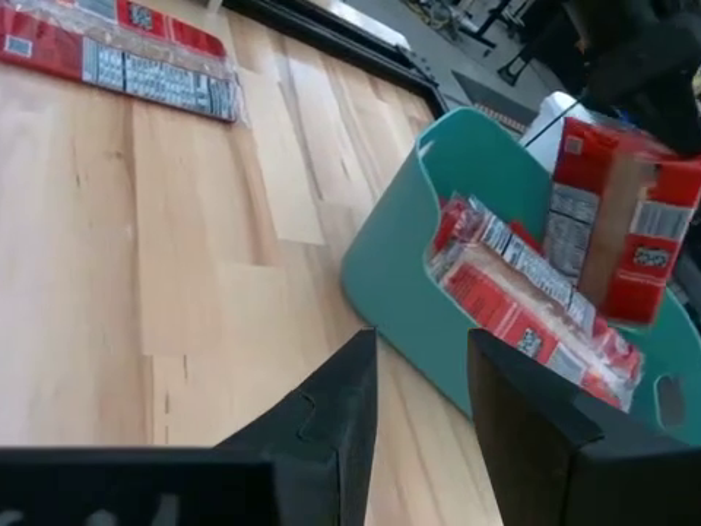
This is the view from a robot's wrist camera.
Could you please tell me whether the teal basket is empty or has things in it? It has things in it.
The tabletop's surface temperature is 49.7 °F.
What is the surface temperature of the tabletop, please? 49.7 °F
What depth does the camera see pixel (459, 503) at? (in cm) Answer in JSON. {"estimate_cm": 29.4}
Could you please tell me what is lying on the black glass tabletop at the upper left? A red packet, but the tabletop is light wood.
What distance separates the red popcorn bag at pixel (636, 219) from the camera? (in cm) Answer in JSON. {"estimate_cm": 31.1}
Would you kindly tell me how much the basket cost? Sorry, I can't tell from the photo.
